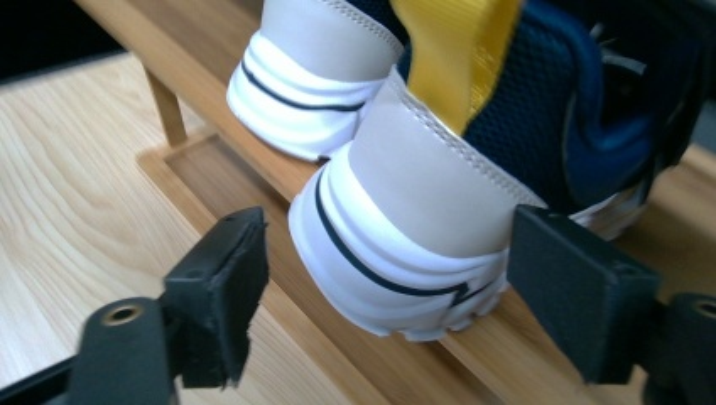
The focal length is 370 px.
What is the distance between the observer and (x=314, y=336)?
0.311 m

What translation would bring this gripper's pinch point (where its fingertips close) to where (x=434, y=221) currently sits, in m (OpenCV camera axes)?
(0.015, 0.000, 0.002)

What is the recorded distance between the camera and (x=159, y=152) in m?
0.395

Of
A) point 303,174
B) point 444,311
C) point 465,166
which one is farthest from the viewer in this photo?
point 303,174

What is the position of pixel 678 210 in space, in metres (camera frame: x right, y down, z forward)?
(0.185, 0.005, 0.210)

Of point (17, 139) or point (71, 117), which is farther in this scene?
point (71, 117)

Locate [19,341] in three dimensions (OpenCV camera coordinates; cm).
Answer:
(-25.3, 10.5, 27.4)

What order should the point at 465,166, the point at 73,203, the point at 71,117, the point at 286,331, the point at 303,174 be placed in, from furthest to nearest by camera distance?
the point at 71,117
the point at 73,203
the point at 286,331
the point at 303,174
the point at 465,166

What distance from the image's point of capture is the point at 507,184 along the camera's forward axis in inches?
4.31

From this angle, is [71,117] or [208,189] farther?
[71,117]

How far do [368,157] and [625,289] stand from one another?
0.257 ft

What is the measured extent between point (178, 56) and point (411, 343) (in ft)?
0.918

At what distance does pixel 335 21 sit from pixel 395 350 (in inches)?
10.49

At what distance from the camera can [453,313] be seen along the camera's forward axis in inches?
5.20

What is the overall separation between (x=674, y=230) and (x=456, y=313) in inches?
6.17

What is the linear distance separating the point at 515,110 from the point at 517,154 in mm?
13

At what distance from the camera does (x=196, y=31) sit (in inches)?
8.97

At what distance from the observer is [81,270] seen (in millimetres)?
313

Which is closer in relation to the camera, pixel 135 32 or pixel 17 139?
pixel 135 32

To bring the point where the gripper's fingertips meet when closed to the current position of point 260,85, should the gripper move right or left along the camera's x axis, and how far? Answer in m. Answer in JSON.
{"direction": "left", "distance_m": 0.051}

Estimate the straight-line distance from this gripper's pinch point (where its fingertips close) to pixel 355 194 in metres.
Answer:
0.017

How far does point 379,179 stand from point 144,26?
7.80 inches

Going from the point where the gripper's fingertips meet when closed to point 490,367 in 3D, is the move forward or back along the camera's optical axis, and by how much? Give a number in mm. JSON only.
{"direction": "forward", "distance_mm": 22}

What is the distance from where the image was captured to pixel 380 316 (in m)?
0.132

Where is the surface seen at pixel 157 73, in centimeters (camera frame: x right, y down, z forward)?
(-11.3, -7.3, 20.6)

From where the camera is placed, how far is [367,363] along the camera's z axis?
1.000 ft

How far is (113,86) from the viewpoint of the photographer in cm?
45.0
